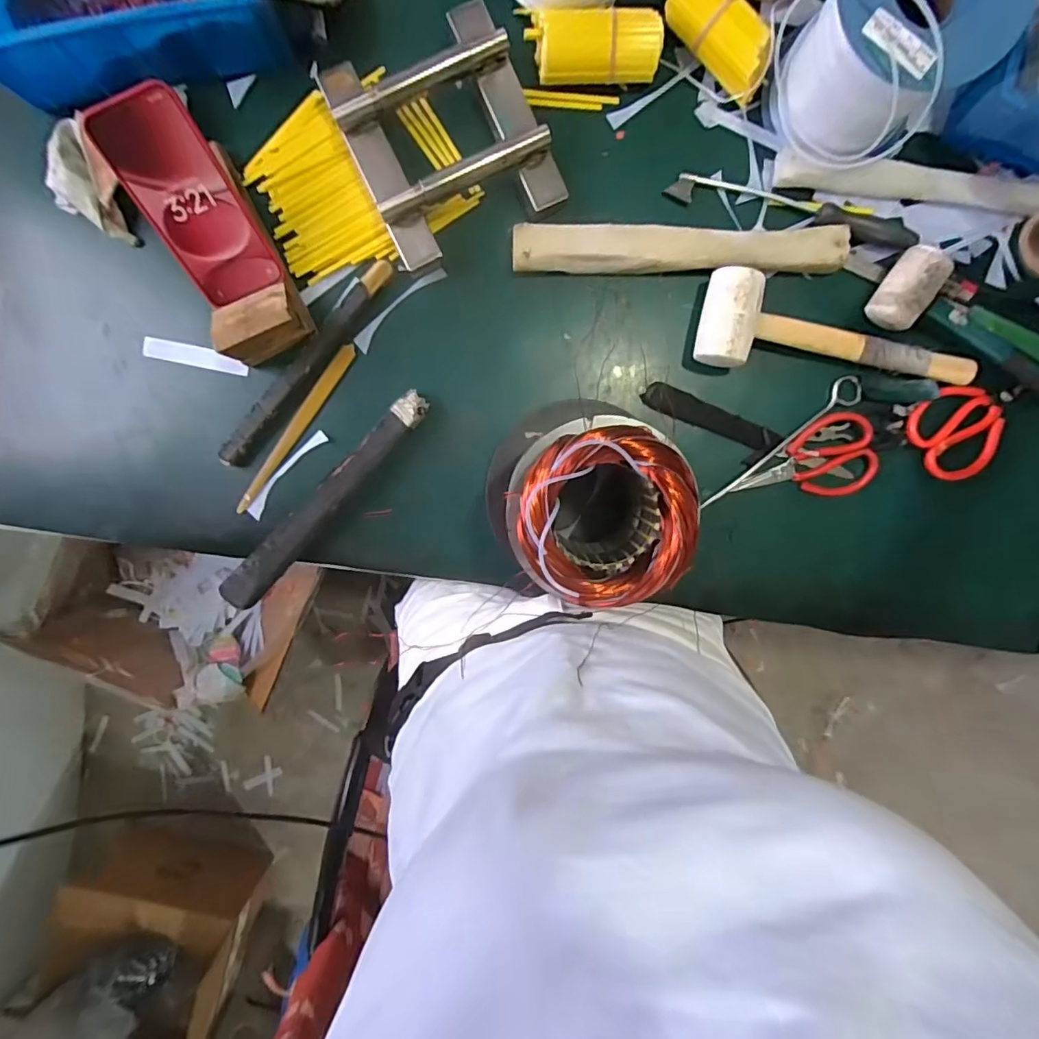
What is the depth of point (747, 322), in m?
0.512
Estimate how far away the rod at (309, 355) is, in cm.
55.1
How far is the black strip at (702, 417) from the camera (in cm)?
56.4
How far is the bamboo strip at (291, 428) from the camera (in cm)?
56.6
